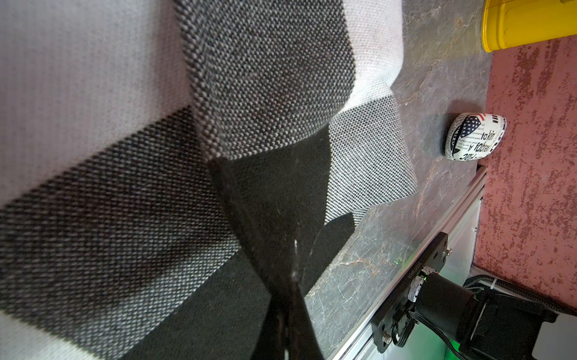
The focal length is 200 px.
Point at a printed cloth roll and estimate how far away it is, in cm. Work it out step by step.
Pixel: (474, 137)
Edges: (474, 160), (476, 113)
Apparent span = √((476 − 474)² + (160 − 113)²) = 47 px
True span ≈ 6.2 cm
Distance = focal length × true span ÷ apparent span = 200 × 6.2 ÷ 47 = 26.4 cm
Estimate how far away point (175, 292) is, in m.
0.108
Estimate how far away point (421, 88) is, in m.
0.215
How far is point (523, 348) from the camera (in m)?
0.188
